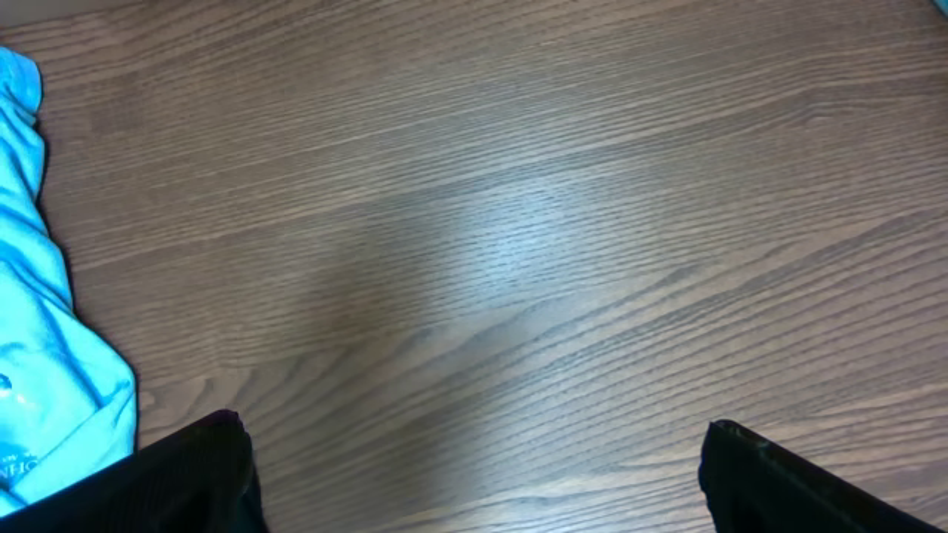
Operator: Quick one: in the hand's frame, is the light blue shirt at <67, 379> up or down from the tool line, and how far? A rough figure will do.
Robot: down by 117 mm
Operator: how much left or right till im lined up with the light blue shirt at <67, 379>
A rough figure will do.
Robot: left by 249 mm
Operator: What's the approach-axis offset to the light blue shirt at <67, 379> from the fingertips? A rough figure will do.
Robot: approx. 159 mm
